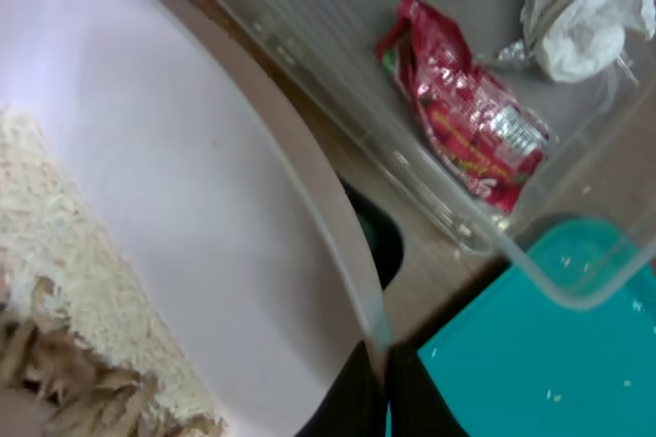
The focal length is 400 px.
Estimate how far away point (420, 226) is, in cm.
26.6
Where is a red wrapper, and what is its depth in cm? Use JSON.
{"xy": [474, 115], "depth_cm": 23.8}
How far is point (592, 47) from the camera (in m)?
0.234
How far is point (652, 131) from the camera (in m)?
0.287
